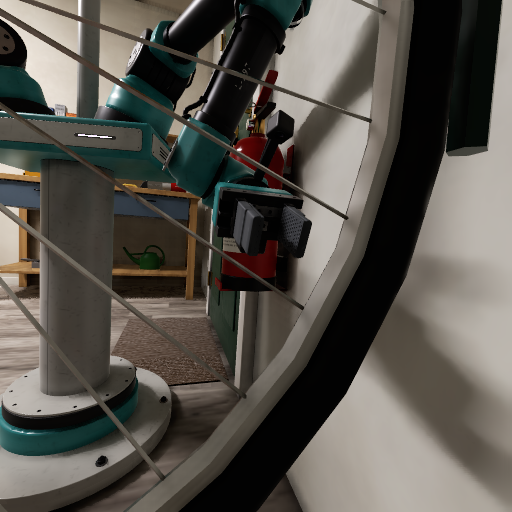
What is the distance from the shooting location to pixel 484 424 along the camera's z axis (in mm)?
258

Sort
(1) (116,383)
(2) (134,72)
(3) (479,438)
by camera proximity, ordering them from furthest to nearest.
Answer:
(1) (116,383)
(2) (134,72)
(3) (479,438)

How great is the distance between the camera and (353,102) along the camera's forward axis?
0.475 m

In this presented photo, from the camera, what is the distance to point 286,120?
29.8 centimetres

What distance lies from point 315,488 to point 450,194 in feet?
1.961

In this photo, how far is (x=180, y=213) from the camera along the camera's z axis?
220.4 cm

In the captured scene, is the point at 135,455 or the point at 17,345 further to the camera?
the point at 17,345

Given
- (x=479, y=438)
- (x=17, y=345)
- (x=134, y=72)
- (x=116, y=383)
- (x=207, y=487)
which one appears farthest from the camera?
(x=17, y=345)

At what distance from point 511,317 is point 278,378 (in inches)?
9.46

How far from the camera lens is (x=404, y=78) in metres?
0.147

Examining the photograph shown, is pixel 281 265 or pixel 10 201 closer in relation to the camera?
pixel 281 265

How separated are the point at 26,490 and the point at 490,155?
94.6 centimetres

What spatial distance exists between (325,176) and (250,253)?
378mm

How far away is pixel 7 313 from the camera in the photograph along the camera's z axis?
167.2 cm

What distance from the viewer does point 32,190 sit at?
6.234 feet

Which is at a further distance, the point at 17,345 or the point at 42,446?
the point at 17,345

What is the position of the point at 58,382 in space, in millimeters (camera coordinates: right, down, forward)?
(-514, 329, 696)

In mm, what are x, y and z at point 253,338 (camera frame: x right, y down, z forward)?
(-9, 294, 953)

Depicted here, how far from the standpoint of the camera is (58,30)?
2322 millimetres

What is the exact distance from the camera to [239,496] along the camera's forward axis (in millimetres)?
132

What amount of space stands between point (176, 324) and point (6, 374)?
788mm

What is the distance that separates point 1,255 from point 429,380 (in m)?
3.191

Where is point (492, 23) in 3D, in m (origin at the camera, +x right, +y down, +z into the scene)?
(0.140, -0.137, 0.158)
